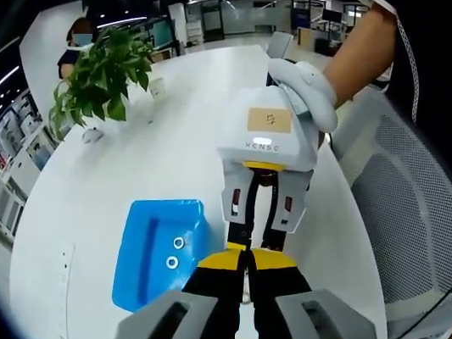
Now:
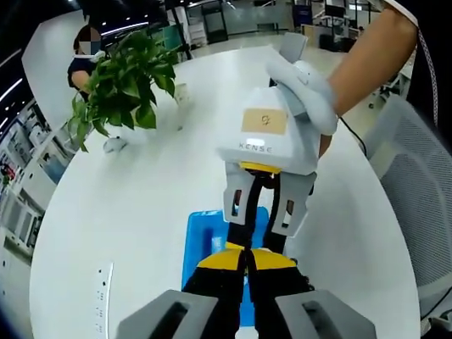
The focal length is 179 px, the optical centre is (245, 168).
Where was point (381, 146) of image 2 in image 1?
[353, 144]
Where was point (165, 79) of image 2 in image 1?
[137, 73]
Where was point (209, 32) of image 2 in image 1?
[206, 30]
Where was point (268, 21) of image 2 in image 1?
[266, 23]
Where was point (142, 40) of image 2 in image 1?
[119, 34]
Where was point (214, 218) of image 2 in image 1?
[155, 208]
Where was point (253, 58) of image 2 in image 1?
[239, 56]
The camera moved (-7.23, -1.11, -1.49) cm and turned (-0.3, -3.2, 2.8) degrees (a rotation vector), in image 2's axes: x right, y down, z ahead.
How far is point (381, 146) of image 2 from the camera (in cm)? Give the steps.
Same point in image 1: (353, 144)
Lens distortion: too large to triangulate
Depth ≈ 33.2 cm
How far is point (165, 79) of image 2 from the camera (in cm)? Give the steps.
Same point in image 1: (137, 73)
Lens distortion: too large to triangulate
Depth ≈ 39.8 cm
